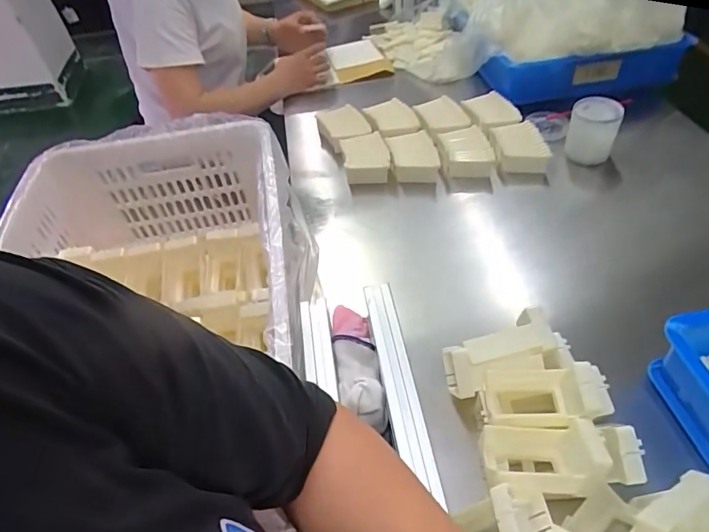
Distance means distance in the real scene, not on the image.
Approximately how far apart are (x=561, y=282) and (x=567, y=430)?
2.557 ft

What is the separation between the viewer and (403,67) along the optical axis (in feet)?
4.009

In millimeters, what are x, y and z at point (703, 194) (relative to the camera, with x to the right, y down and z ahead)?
(1153, -238, 1501)

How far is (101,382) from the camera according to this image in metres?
0.198

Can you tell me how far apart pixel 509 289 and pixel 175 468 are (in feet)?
3.321

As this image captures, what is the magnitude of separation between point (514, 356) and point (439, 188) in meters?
0.444

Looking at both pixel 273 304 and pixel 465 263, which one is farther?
pixel 465 263

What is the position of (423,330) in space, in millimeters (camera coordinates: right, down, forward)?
(177, 166, 1192)

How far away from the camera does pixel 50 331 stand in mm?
189

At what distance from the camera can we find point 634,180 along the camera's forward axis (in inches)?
57.33

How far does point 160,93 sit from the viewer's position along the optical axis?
1.074 metres

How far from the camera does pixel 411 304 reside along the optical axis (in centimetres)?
115.7

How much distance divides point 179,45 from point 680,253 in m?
1.772

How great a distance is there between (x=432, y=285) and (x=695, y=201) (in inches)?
42.39

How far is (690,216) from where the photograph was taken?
157.3 cm

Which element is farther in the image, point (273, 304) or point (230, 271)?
point (230, 271)

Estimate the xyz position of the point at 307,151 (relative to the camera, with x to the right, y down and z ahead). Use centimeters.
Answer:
(-11.3, -27.6, 113.5)

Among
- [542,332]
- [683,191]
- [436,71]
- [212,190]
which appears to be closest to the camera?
[542,332]

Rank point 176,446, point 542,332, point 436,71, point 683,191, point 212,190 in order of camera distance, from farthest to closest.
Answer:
1. point 683,191
2. point 436,71
3. point 212,190
4. point 542,332
5. point 176,446

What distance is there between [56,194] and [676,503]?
36.52 inches

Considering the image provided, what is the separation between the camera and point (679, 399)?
0.510m

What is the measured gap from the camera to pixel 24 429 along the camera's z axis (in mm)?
169

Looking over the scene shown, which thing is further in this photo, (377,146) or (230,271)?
(377,146)
